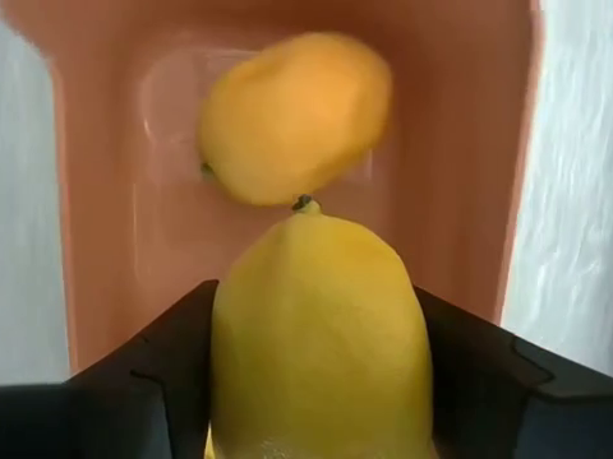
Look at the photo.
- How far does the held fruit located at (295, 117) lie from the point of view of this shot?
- 13.6 cm
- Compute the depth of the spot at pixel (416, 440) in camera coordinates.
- 7.6 cm
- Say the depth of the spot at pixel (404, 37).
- 14.8 cm
